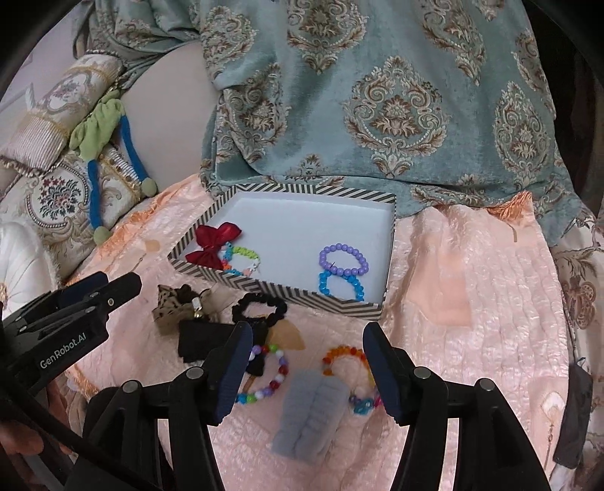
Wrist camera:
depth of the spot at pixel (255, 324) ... 9.9 in
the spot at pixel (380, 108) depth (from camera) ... 14.2 in
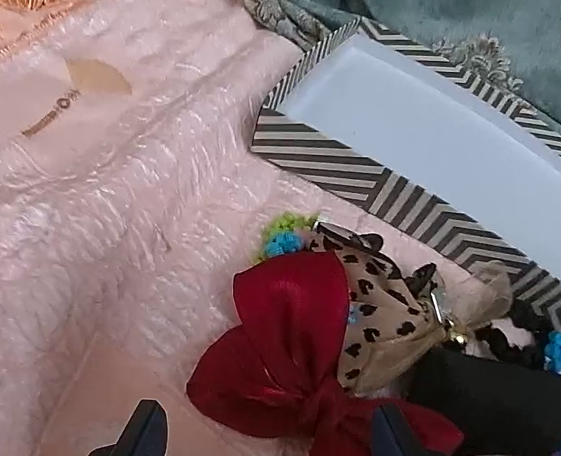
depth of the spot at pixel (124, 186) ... 7.4 in
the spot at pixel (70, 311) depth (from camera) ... 6.0 in
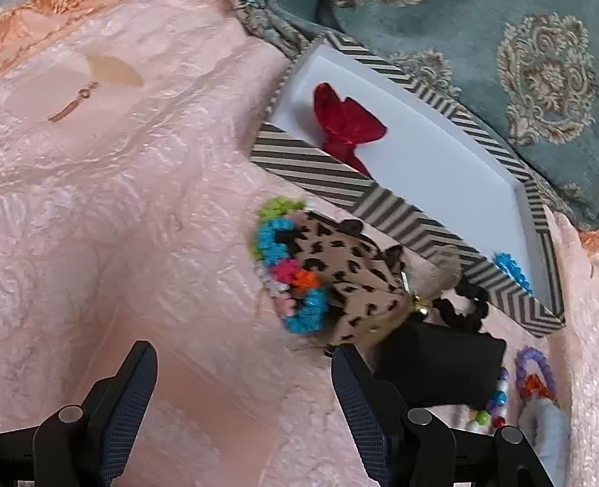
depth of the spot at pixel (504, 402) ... 6.7 in
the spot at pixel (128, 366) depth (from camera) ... 3.4 in
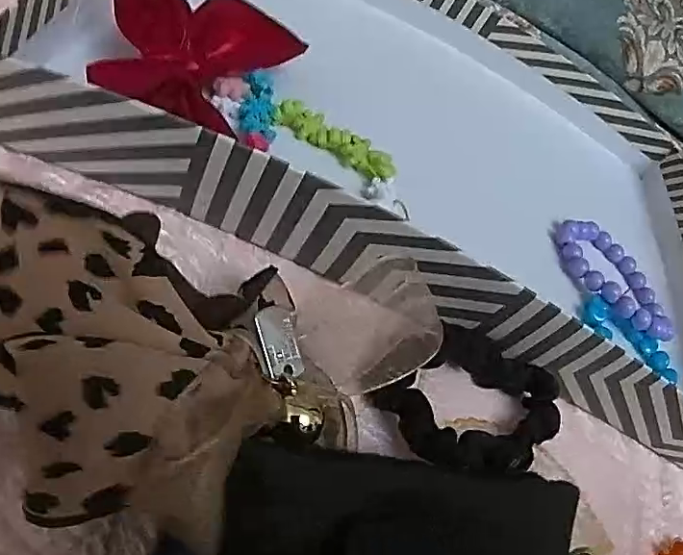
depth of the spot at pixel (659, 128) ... 17.0 in
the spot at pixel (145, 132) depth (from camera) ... 6.1 in
